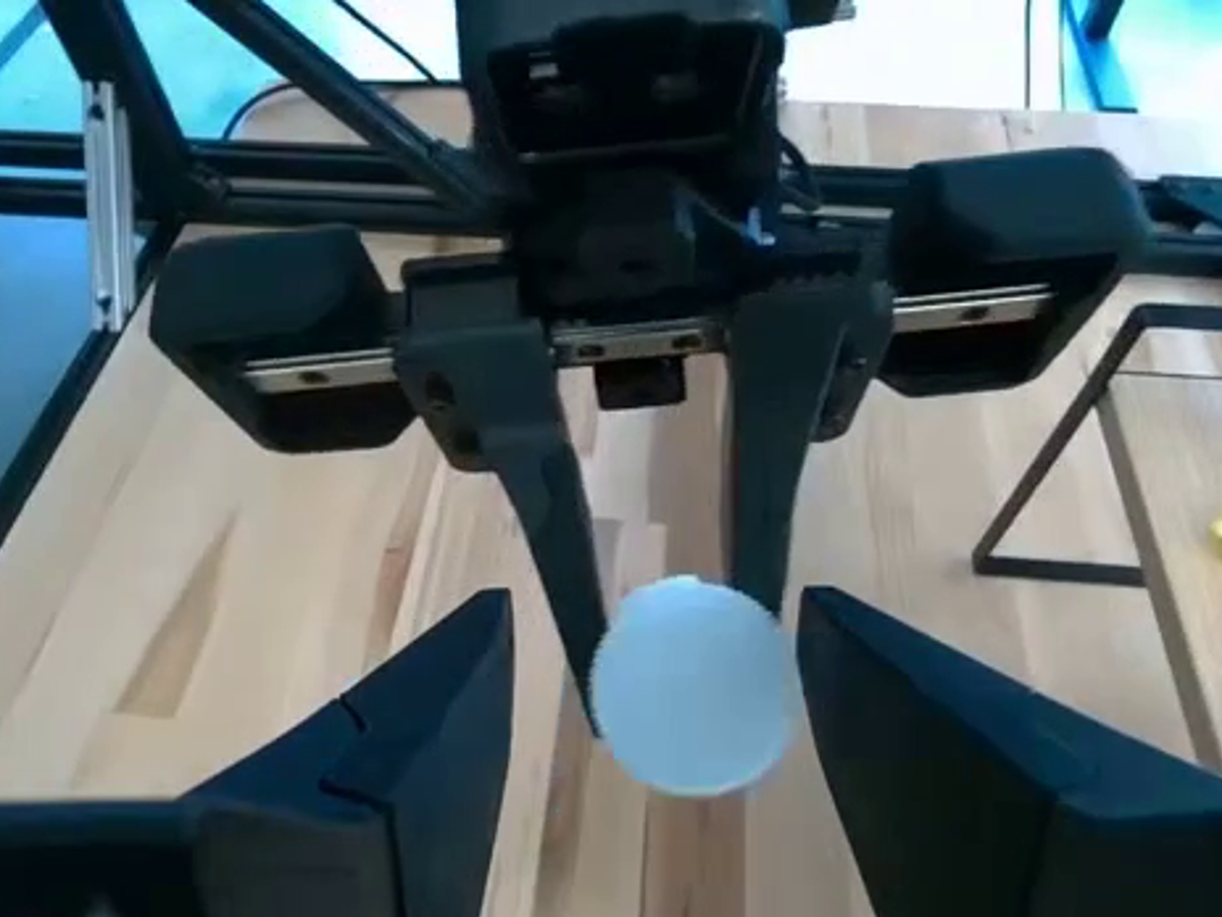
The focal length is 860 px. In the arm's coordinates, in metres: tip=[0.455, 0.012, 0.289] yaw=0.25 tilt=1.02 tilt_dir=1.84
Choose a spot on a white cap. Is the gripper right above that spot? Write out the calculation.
White cap: pixel (688, 691)
Where the gripper would land: (662, 703)
Error right in the image: about 0.005 m
Error up in the image: about 0.002 m
Image right, in the arm's axes = (cos(yaw), sin(yaw)) = (cos(0.25), sin(0.25)) = (0.969, 0.247)
Image up, in the arm's axes = (-sin(yaw), cos(yaw)) = (-0.247, 0.969)
Move = error right * image right + error up * image up = 0.005 * (0.969, 0.247) + 0.002 * (-0.247, 0.969) = (0.004, 0.003) m
Target = tip + move = (0.455, 0.012) + (0.004, 0.003) = (0.459, 0.015) m
Length of the move = sqrt(0.004^2 + 0.003^2) = 0.005 m
Lined up (within 0.02 m)? 0.005 < 0.02, so yes
